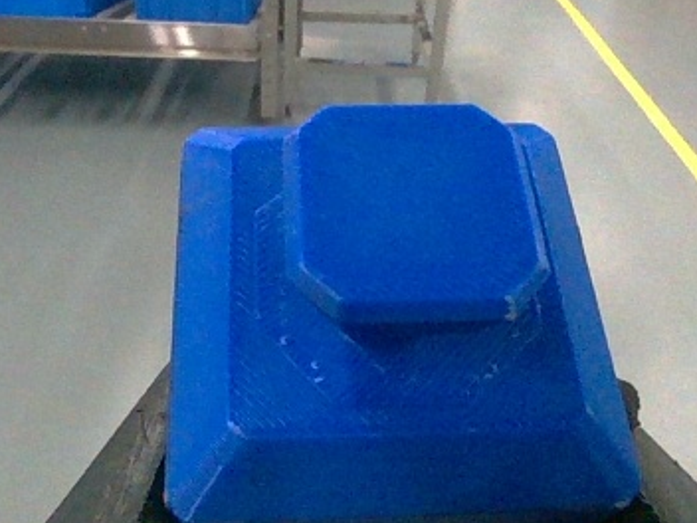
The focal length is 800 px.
Q1. Looking at this photo, what's the depth of the spot at pixel (313, 296)?
A1. About 7 cm.

Q2. what is distance of the spot at pixel (472, 361) to the camera
A2. About 7 cm.

Q3. How far is the spot at pixel (385, 520) from me, looking through this camera?
A3. About 7 cm.

Q4. i need the depth for the spot at pixel (547, 185)
A4. About 8 cm.

Q5. What's the distance between the spot at pixel (547, 185) and the spot at pixel (472, 361)?
A5. About 2 cm.

Q6. What is the distance between the camera and the spot at pixel (262, 214)?
A6. About 8 cm.

Q7. how far away is the spot at pixel (412, 210) from the camera in this shot
A7. About 7 cm.

